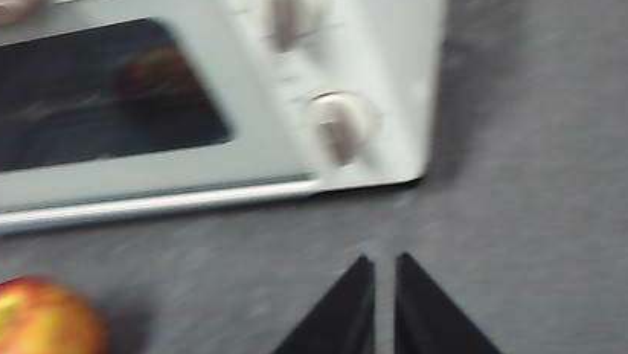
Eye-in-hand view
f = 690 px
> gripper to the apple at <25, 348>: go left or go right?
For the apple at <25, 348>, it's left.
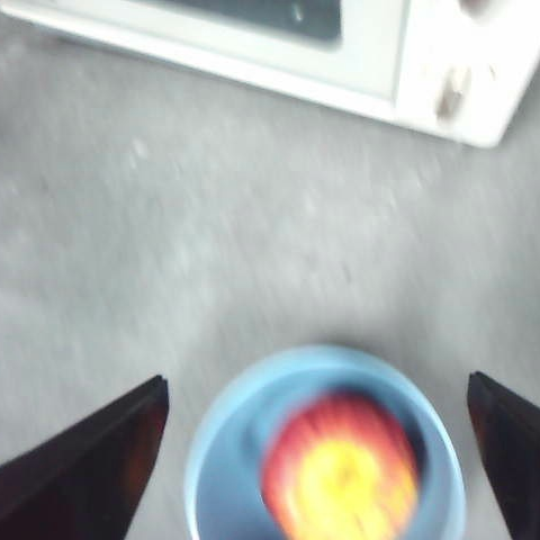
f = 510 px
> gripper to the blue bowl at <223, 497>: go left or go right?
For the blue bowl at <223, 497>, it's left.
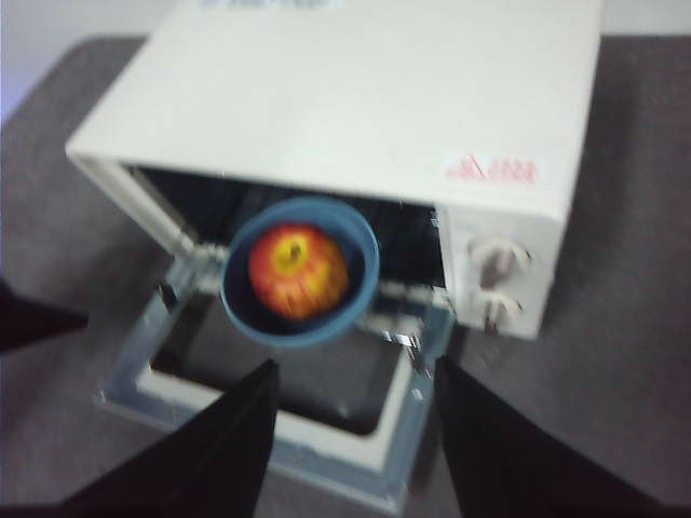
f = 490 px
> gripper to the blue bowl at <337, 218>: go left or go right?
For the blue bowl at <337, 218>, it's left.
